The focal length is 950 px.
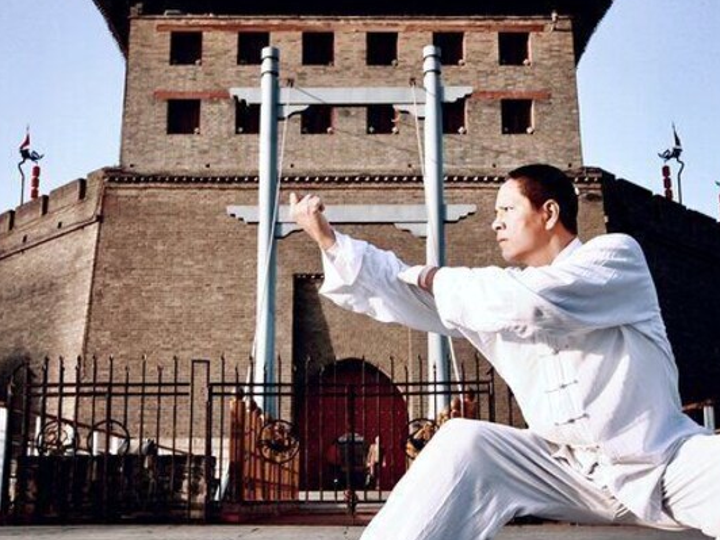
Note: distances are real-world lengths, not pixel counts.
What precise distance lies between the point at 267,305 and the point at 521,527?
448cm

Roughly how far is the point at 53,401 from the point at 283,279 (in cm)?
500

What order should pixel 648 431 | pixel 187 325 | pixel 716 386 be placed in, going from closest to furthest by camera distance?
pixel 648 431
pixel 187 325
pixel 716 386

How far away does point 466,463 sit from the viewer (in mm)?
2071

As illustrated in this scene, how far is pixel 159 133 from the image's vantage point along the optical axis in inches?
714

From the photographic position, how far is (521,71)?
18.8m

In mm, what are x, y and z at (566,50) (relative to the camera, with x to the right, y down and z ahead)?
(4095, -4352, 18878)

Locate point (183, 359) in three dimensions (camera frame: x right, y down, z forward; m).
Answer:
(-3.13, 1.58, 16.73)

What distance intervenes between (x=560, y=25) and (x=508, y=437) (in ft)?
59.5

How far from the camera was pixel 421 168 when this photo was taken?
17.8 metres

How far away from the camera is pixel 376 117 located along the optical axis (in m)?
18.6

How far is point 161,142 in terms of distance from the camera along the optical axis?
1808 cm

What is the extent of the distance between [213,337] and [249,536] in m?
11.3

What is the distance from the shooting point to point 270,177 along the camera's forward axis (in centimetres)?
1158

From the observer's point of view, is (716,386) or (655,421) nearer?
(655,421)

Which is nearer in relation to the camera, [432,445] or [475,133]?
[432,445]

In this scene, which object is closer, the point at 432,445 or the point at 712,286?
the point at 432,445

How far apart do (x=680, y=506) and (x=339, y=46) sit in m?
17.6

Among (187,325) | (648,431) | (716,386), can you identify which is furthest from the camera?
(716,386)

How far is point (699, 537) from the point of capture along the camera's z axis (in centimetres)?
541

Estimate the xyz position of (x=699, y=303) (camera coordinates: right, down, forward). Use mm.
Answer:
(7309, 730, 20468)

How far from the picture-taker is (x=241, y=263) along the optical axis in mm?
17456

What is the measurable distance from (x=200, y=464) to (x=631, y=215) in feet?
42.9
